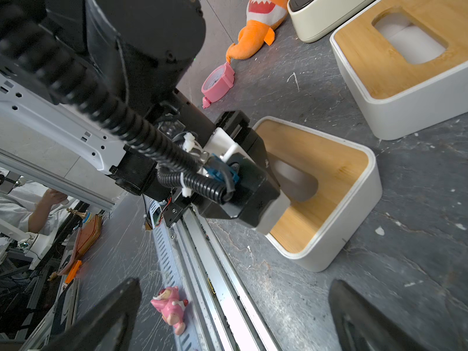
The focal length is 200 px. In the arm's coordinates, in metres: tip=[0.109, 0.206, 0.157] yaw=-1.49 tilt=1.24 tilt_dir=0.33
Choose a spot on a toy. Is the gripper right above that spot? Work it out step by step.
Toy: at (166, 302)
Where the gripper would land: (331, 320)
Error right in the picture ≈ -0.212 m
Error up in the picture ≈ 0.028 m
Picture right, in the arm's axes = (cos(yaw), sin(yaw)) = (cos(-1.49), sin(-1.49)) = (0.081, -0.997)
Picture up, in the arm's axes = (-sin(yaw), cos(yaw)) = (0.997, 0.081)
Move = error right × picture right + error up × picture up = -0.212 × (0.081, -0.997) + 0.028 × (0.997, 0.081) = (0.011, 0.214) m
Target = tip + move = (0.109, 0.206) + (0.011, 0.214) = (0.120, 0.420) m
Length of the move = √(0.011² + 0.214²) = 0.214 m
Lined up (within 0.02 m)? 0.214 ≥ 0.02, so no
